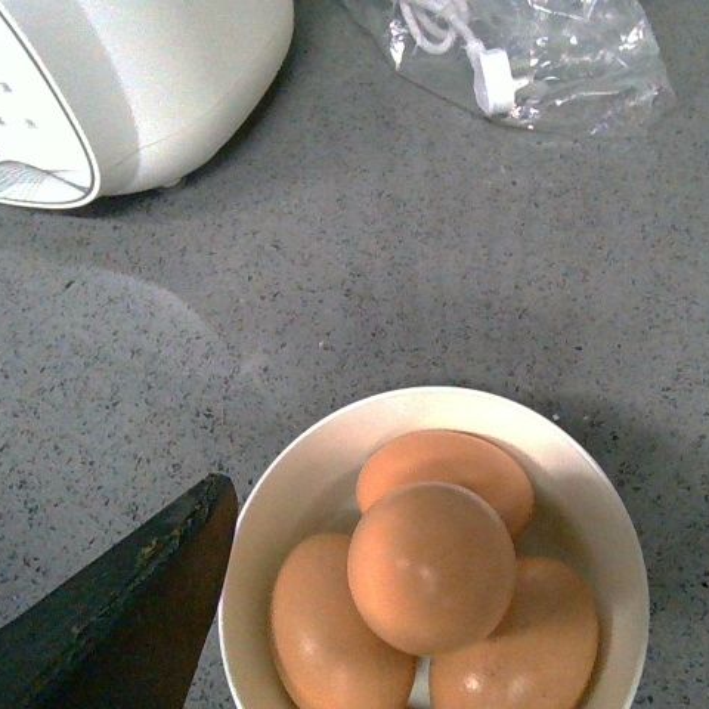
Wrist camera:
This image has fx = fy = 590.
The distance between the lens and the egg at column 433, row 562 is 13cm.
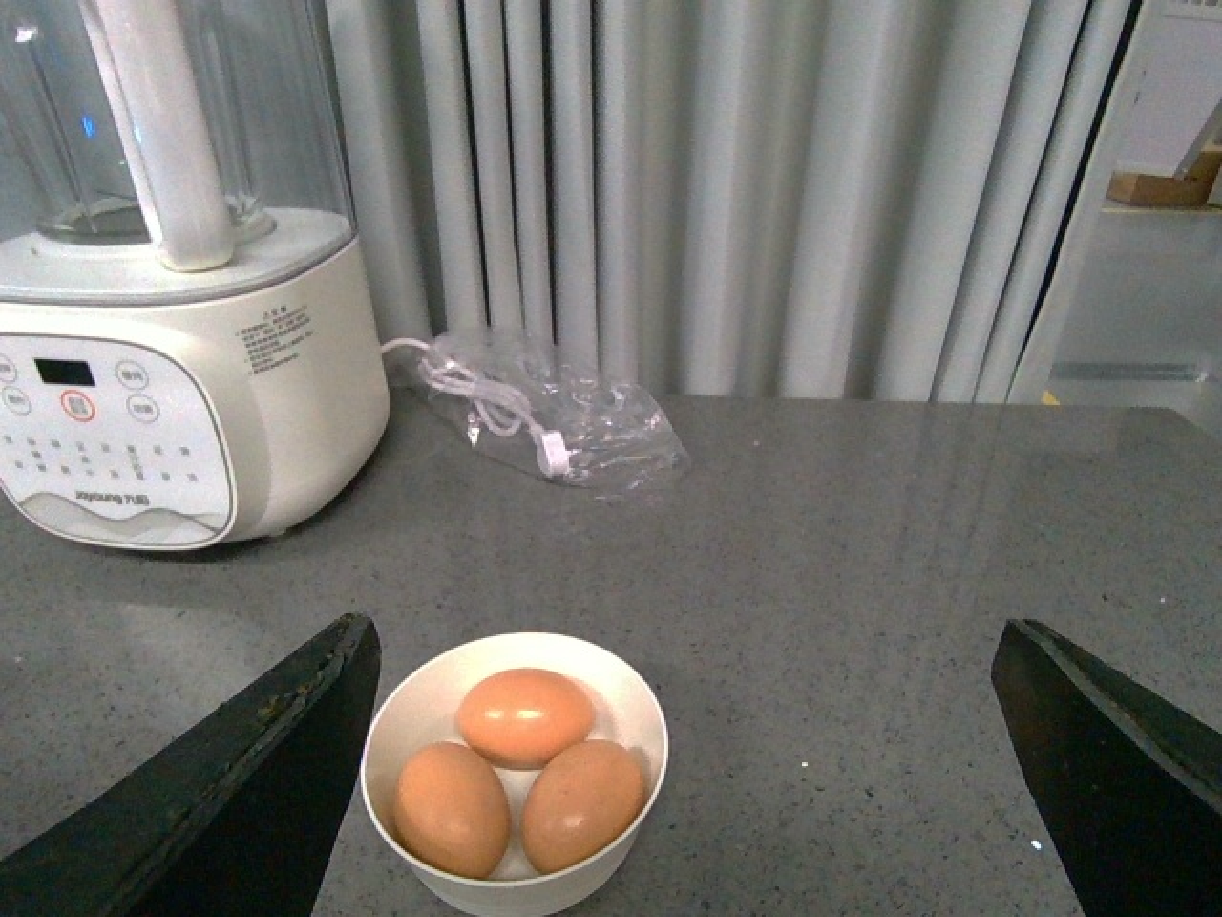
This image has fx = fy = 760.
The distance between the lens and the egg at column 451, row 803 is 28cm.
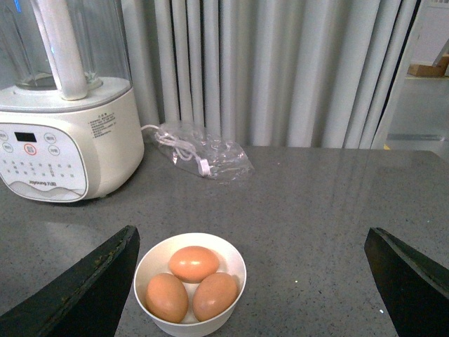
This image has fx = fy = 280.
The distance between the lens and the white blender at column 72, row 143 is 39cm.
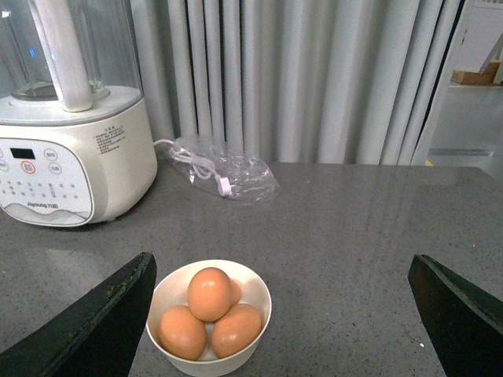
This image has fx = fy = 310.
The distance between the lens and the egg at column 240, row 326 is 28cm.
